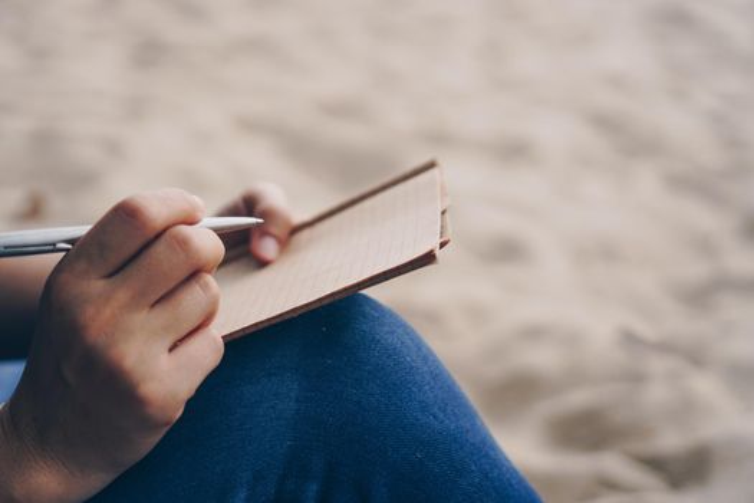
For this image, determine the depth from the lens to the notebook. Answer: It's roughly 64 cm from the lens.
